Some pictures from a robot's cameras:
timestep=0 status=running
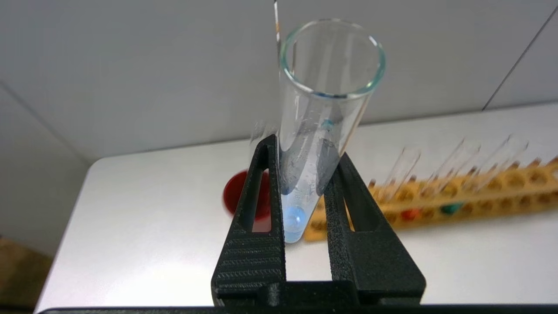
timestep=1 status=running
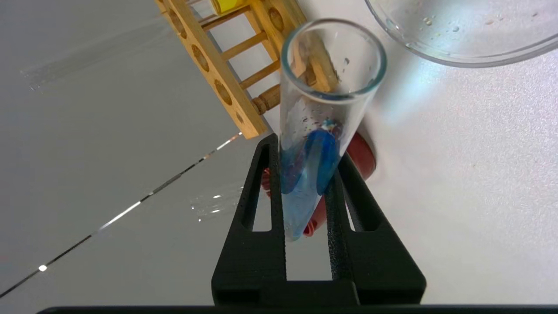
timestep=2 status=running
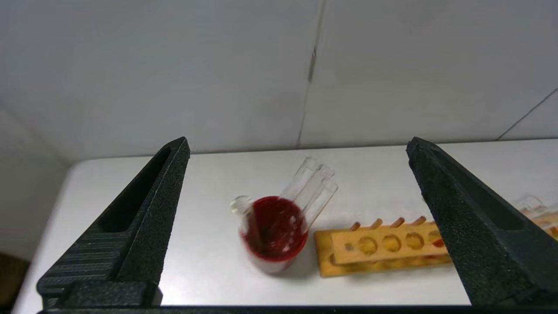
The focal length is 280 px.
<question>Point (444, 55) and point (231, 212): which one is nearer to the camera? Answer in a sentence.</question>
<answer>Between point (444, 55) and point (231, 212), the lens is nearest to point (444, 55).</answer>
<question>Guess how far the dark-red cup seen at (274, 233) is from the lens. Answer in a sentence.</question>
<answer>The distance between the lens and the dark-red cup seen at (274, 233) is 39.2 cm.</answer>
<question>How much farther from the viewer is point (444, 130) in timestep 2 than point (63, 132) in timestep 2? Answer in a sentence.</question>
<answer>Depth-wise, point (444, 130) in timestep 2 exceeds point (63, 132) in timestep 2 by 7.2 cm.</answer>
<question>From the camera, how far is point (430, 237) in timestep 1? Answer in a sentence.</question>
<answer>Point (430, 237) in timestep 1 is at a depth of 26.5 cm.</answer>
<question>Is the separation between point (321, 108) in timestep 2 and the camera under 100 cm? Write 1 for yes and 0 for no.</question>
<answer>1</answer>
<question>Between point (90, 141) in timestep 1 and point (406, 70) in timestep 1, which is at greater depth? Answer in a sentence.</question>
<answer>Out of point (90, 141) in timestep 1 and point (406, 70) in timestep 1, the one further from the camera is point (90, 141) in timestep 1.</answer>
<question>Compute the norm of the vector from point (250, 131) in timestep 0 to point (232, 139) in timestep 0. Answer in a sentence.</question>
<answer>A straight line from point (250, 131) in timestep 0 to point (232, 139) in timestep 0 would be 4.2 cm long.</answer>
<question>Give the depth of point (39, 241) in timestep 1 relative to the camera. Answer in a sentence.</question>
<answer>In camera coordinates, point (39, 241) in timestep 1 has a depth of 34.9 cm.</answer>
